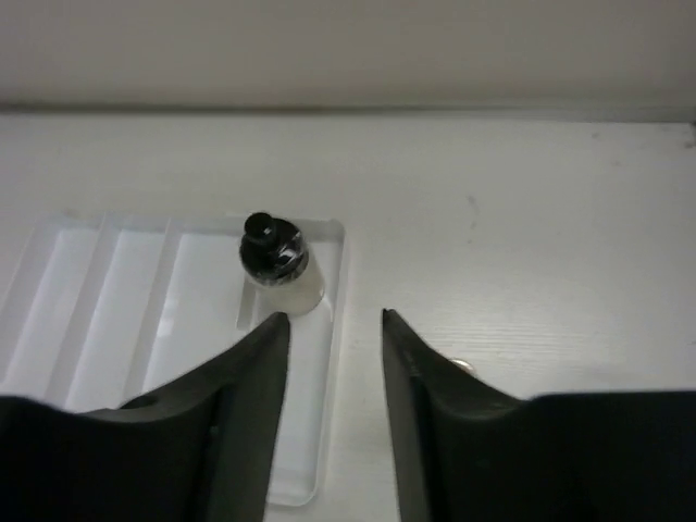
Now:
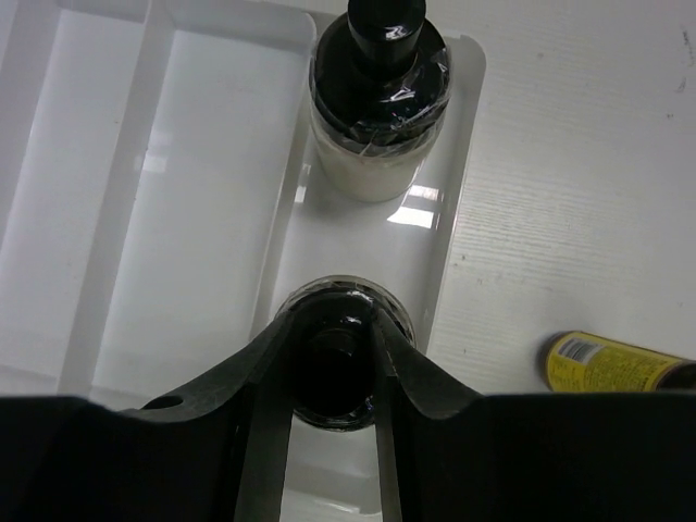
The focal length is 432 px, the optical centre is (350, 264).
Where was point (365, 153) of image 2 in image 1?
[269, 285]
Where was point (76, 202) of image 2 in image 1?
[123, 335]
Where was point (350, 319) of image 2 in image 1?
moved
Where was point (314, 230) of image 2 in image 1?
hidden
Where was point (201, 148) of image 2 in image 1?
[197, 295]
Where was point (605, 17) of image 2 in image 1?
[423, 195]
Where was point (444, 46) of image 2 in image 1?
[297, 232]
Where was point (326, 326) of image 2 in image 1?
moved
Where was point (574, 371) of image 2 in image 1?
hidden
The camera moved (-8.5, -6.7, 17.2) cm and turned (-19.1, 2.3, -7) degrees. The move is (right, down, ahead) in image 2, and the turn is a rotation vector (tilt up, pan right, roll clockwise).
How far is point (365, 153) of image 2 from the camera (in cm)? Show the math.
Match in image 1: (269, 285)
Lens distortion: small
Corrected for the turn = (269, 285) rotated by (19.1, -2.3, 7) degrees = (254, 125)
Parallax in x = 254 − 365 = -111 px
Pixels from centre = 254 − 350 = -96 px
Depth = (focal length × move right − pixels from centre × move ahead) ÷ parallax = (432 × (-8.5) − (-96) × 17.2) ÷ (-111) = (-3672 − (-1651.2)) ÷ (-111) = -2020.8 ÷ (-111) = 18.2 cm
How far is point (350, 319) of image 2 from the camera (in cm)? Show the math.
Match in image 1: it moved, so can't triangulate
Depth by eye ≈ 14.7 cm
